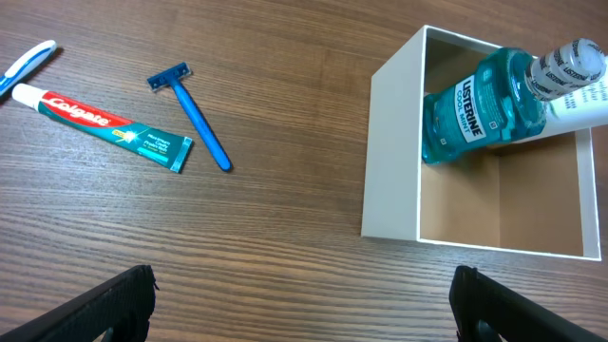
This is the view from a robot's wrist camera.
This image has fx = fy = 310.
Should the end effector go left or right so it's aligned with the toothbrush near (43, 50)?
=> Looks like left.
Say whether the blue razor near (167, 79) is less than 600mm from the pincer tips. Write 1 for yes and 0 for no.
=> 1
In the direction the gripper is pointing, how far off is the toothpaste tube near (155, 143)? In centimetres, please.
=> About 19.1cm, forward only.
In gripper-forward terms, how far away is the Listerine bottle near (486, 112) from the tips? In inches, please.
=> Approximately 7.0in.
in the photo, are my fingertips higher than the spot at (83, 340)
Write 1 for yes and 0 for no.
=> 1.
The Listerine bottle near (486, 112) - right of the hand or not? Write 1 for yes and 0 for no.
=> 1
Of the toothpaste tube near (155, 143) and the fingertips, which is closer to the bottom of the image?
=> The fingertips are closer to the bottom edge than the toothpaste tube near (155, 143).
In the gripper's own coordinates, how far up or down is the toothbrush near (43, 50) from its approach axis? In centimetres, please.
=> The up/down move of the end effector in its own frame that lines it up with the toothbrush near (43, 50) is 4.9cm up.
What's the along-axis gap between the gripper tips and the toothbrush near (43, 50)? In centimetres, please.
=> About 22.2cm.
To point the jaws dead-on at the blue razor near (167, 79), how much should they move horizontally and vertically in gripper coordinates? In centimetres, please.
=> The alignment correction needed for the blue razor near (167, 79) in the end effector's frame is 13.1cm to the left and 2.2cm up.
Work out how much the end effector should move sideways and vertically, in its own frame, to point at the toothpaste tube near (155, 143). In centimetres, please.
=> Move the gripper 13.6cm to the left and 2.8cm down.
